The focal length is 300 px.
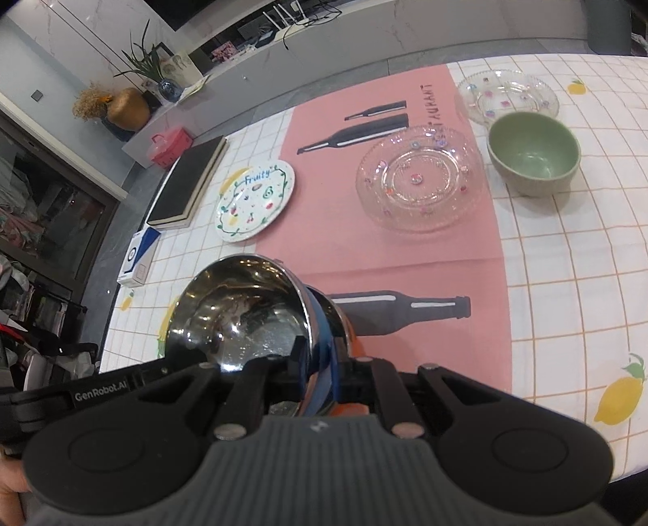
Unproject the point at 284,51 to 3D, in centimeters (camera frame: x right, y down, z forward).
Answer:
(-17.4, -111.4, 122.4)

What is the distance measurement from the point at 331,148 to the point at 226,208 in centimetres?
19.1

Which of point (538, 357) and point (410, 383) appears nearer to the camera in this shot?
point (410, 383)

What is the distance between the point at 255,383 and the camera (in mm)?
80

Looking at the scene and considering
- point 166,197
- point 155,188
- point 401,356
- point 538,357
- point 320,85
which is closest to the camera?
point 538,357

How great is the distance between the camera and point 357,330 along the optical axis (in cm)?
28.5

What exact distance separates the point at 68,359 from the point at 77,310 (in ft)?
2.026

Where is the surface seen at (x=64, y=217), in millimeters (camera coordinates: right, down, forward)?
(-2278, -497, 1967)

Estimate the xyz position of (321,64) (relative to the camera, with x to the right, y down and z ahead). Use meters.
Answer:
(0.011, -1.054, 1.282)

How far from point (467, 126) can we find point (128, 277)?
61.9cm

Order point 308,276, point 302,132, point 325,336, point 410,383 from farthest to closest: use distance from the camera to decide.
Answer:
point 302,132, point 308,276, point 325,336, point 410,383

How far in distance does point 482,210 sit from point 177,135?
78.17 inches

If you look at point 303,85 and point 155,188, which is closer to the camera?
point 303,85

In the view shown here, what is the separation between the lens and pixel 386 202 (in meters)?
0.331

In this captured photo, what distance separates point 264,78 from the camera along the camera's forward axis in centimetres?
138.7

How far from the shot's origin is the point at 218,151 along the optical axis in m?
0.568

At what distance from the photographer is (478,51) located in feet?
3.096

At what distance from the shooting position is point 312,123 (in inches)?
18.56

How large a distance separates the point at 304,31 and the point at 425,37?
571 mm

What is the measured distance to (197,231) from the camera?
19.53 inches

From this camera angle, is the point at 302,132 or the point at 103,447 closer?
the point at 103,447

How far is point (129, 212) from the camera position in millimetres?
1930

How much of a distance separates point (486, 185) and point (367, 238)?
0.145 m
